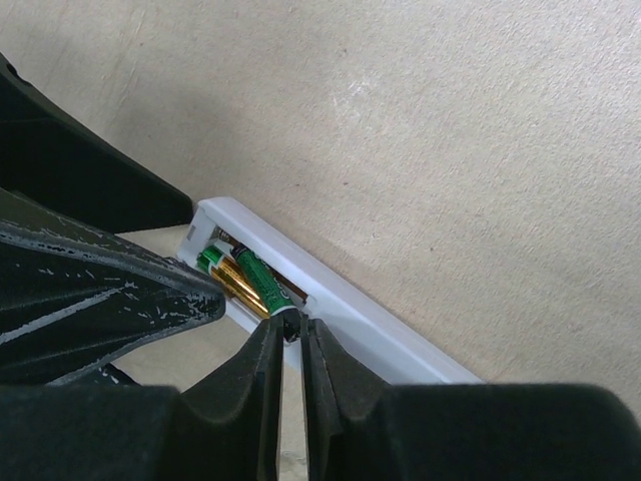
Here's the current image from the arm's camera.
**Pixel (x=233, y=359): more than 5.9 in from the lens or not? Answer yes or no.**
No.

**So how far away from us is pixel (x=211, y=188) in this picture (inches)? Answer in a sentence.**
The range from the camera to pixel (x=211, y=188) is 7.4 in.

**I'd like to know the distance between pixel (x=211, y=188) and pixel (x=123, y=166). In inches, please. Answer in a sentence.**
The estimated distance from pixel (x=123, y=166) to pixel (x=211, y=188) is 1.5 in.

